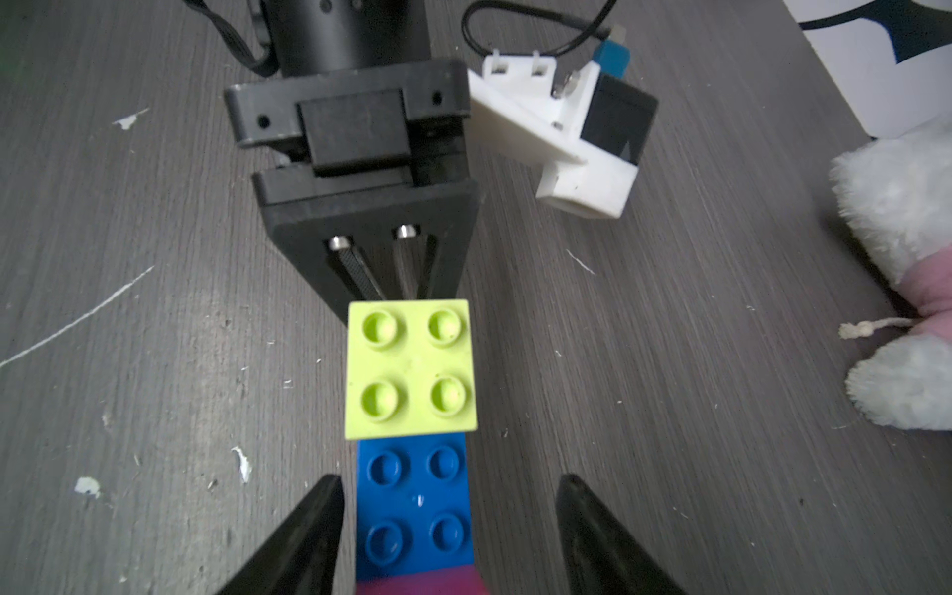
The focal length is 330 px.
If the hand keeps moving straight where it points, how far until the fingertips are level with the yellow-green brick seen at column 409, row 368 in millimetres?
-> 6 mm
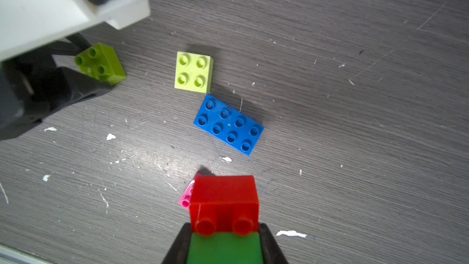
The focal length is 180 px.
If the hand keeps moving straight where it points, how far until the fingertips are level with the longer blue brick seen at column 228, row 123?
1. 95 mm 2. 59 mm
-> 1. 95 mm
